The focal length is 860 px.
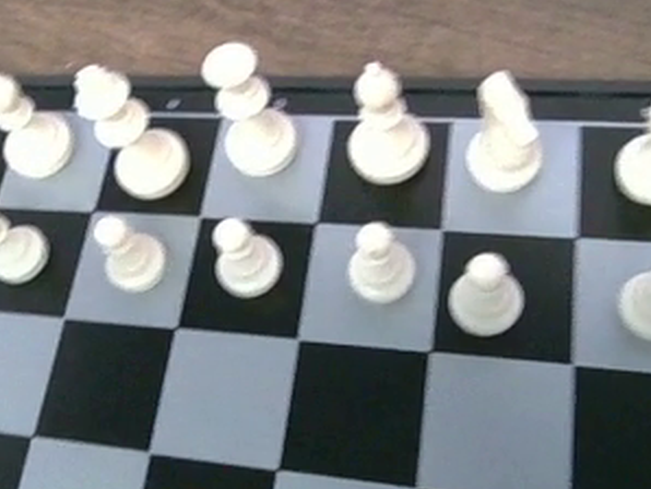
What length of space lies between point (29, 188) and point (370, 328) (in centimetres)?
10.8

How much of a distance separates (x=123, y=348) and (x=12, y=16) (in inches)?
5.81

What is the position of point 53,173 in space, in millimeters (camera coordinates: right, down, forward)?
(-78, -20, 239)

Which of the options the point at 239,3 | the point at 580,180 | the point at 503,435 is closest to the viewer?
the point at 503,435

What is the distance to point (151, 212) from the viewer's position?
0.752 ft

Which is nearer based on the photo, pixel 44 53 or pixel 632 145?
pixel 632 145

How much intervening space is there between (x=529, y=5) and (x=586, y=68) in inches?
1.11

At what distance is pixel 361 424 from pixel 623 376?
59 millimetres

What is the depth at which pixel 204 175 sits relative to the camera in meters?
0.232

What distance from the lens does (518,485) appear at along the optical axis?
18.6 centimetres

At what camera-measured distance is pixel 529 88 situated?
0.229 metres

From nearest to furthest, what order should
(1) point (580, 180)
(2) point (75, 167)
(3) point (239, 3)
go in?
(1) point (580, 180), (2) point (75, 167), (3) point (239, 3)

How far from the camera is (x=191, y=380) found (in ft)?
0.679

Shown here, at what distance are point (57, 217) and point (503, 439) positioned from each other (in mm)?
132

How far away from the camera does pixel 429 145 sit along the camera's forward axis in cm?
22.5

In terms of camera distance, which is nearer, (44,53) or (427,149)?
(427,149)

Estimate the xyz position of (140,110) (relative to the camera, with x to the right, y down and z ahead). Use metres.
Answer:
(-0.046, -0.034, 0.211)

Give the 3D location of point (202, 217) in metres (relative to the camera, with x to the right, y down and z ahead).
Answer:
(-0.033, -0.007, 0.226)

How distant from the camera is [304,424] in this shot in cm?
19.8

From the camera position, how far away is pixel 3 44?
290 millimetres

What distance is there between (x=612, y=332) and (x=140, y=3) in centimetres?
18.7

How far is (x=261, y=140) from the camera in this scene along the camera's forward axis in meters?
0.222

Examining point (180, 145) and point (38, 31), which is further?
point (38, 31)
